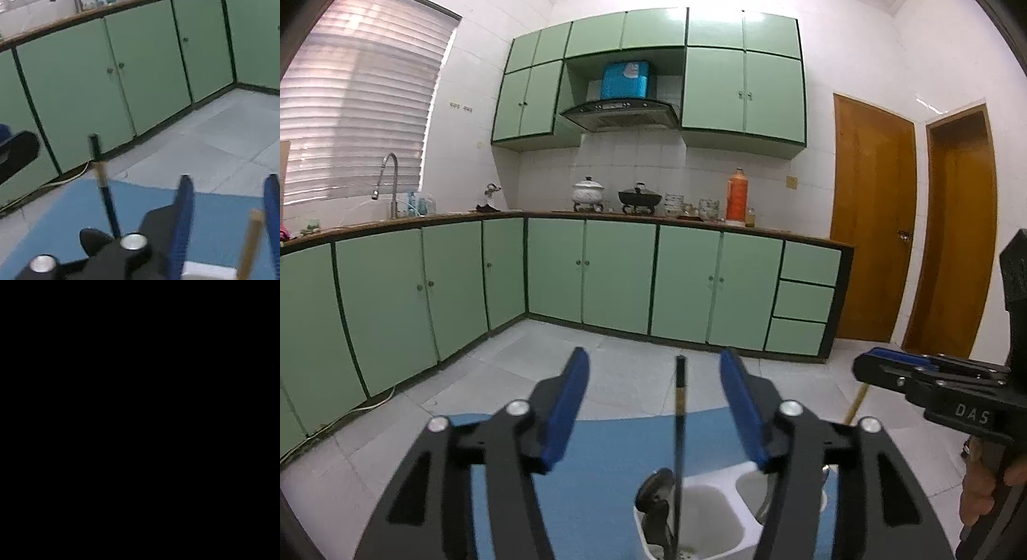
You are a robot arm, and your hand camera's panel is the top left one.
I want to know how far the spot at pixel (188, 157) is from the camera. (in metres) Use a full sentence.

Looking through the camera, the spot at pixel (188, 157) is about 1.56 metres away.

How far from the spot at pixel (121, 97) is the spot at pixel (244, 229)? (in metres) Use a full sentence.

A straight line from the spot at pixel (244, 229) to the spot at pixel (121, 97) would be 1.34 metres long.

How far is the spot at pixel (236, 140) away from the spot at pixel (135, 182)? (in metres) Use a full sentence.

From the spot at pixel (236, 140) to the spot at pixel (135, 182) it is 0.57 metres.

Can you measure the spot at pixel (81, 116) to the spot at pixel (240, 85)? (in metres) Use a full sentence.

A string stretched from the spot at pixel (81, 116) to the spot at pixel (240, 85) would measure 1.24 metres.

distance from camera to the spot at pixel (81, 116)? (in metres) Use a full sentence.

Measured from the camera, the spot at pixel (81, 116) is 1.59 metres away.

